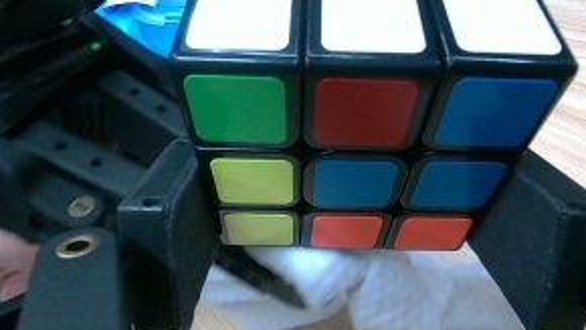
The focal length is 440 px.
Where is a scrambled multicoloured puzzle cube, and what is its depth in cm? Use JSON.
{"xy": [374, 65], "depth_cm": 5.5}
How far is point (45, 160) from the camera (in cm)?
10.6
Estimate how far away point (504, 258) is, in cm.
7.9
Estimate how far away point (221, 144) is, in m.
0.067
